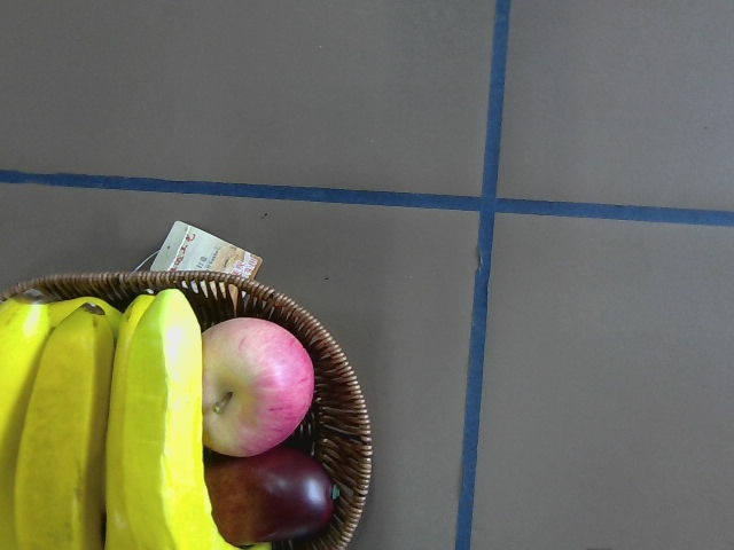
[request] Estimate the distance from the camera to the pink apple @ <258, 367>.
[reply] 30.1 cm
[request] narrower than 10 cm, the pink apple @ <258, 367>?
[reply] yes
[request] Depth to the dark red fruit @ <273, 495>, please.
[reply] 31.9 cm
